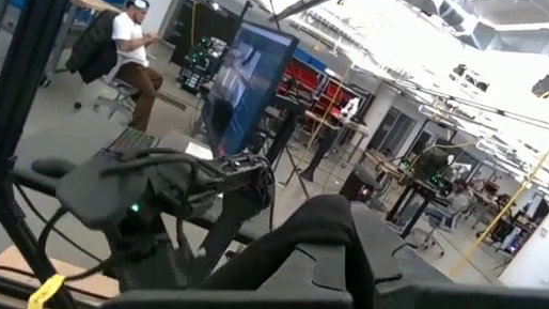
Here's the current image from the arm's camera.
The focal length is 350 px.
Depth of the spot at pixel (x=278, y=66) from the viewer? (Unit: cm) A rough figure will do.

86 centimetres.

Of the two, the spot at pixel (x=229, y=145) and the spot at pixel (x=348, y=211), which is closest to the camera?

The spot at pixel (x=348, y=211).

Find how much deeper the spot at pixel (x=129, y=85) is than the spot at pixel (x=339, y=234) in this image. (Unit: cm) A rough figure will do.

377 centimetres.

